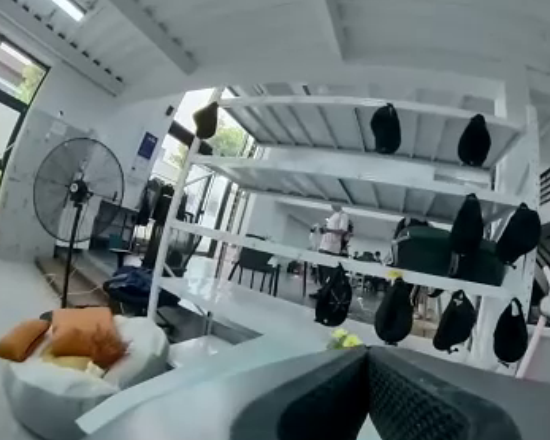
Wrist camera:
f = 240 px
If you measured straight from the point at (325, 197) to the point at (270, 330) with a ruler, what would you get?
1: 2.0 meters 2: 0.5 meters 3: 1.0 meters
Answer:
3
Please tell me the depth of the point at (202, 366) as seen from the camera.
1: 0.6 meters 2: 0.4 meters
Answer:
1
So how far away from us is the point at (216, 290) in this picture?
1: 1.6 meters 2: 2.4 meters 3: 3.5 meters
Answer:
1
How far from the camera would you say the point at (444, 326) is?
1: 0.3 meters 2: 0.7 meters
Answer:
2
